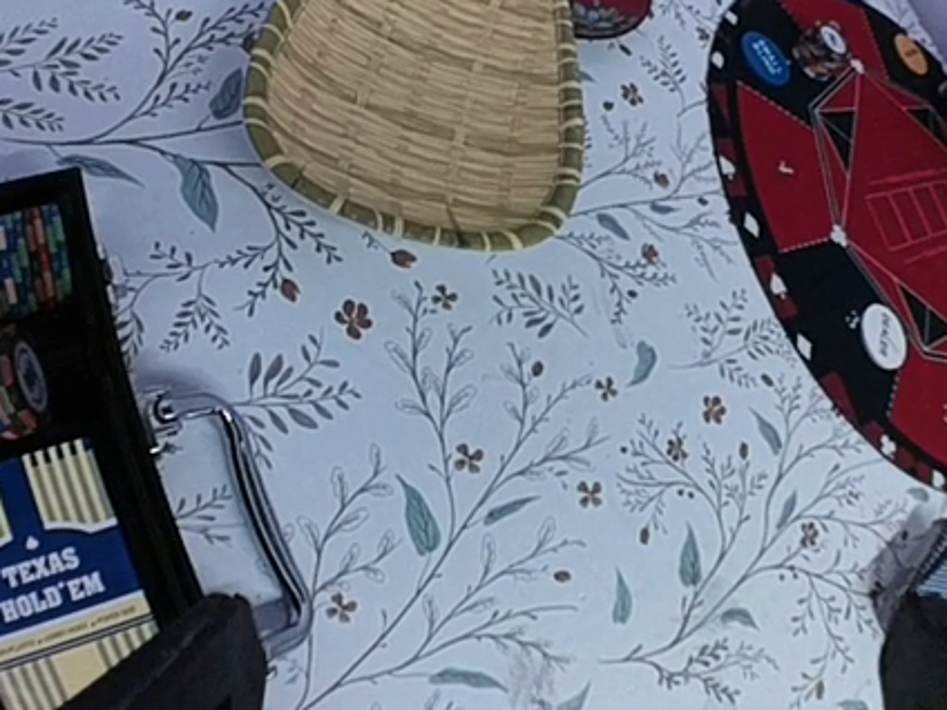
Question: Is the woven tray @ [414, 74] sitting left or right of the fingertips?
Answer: Left.

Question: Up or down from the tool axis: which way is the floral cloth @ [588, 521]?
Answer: Down.

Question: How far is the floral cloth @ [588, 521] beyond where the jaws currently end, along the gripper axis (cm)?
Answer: 19 cm.

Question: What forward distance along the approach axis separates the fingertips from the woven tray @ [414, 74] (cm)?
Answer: 32 cm.

